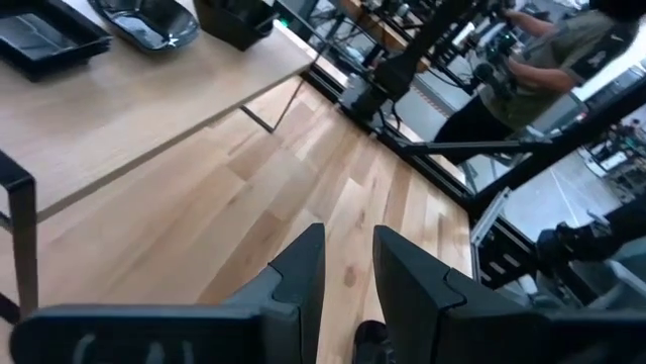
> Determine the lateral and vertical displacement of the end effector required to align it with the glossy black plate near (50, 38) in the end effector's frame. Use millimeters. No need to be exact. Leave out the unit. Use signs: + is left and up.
199, 73
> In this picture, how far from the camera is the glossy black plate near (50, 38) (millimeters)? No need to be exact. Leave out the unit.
223
